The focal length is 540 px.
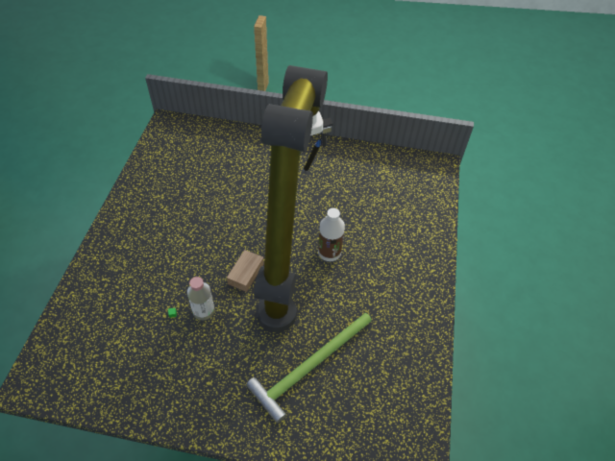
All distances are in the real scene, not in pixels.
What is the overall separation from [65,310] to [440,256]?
0.978 m

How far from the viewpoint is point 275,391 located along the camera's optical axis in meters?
1.207

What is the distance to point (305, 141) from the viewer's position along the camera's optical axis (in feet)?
3.228

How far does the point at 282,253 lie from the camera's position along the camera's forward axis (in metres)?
1.146

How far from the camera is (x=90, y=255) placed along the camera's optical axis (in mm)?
1445

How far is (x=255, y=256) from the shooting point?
141.8 centimetres

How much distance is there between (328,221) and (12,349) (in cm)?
139.9

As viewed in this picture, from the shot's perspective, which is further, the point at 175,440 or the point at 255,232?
the point at 255,232

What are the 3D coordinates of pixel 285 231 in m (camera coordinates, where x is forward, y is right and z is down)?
(1.115, -0.045, 0.003)

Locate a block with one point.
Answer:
(245, 271)

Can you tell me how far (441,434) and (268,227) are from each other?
0.591 metres

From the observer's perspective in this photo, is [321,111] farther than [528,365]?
No

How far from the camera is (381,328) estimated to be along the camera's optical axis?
133.5 cm

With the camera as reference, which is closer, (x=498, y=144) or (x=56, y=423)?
(x=56, y=423)

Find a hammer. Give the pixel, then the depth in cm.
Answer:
[302,370], 123.9 cm

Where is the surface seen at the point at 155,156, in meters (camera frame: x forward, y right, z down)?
(1.675, -0.471, -0.230)

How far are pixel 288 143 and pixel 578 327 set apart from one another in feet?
5.474

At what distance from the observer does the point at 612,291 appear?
7.300 ft

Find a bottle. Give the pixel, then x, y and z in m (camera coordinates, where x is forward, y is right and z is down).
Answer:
(200, 299), at (1.263, -0.250, 0.160)

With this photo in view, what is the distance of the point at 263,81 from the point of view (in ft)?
9.387
